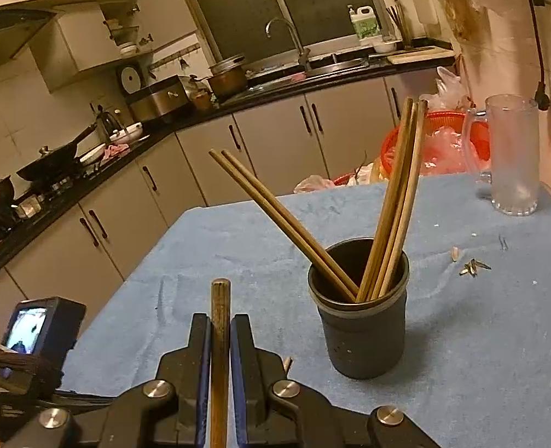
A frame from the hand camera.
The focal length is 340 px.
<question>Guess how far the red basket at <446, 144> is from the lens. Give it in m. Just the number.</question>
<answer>0.70</answer>
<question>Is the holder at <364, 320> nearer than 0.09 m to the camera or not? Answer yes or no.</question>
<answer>no</answer>
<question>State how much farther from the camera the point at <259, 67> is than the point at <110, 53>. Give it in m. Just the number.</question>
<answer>0.42</answer>
